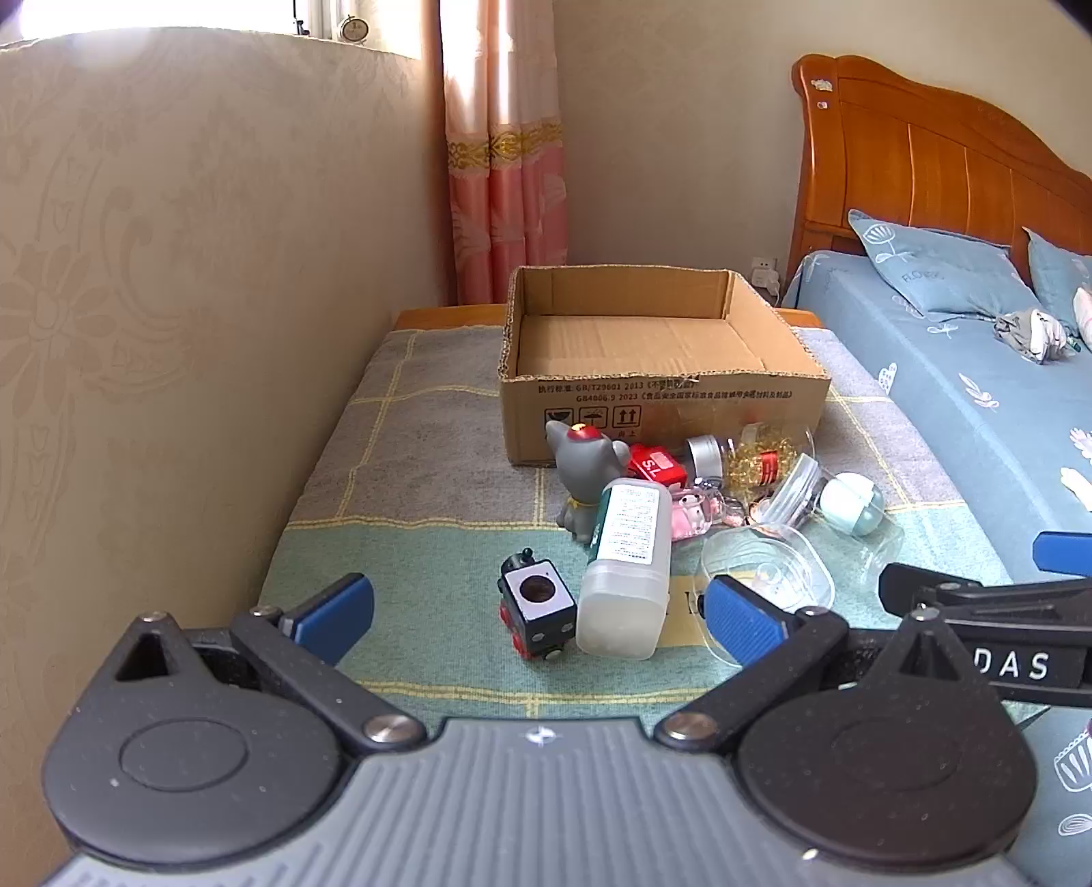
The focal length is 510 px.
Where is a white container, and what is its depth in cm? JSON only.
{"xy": [623, 589], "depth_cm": 22.7}
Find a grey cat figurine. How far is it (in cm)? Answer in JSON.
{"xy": [589, 460], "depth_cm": 29.4}
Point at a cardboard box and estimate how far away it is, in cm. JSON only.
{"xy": [639, 352], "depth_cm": 49.1}
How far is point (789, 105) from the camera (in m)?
1.104
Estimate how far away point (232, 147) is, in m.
0.252
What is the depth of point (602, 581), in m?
0.232
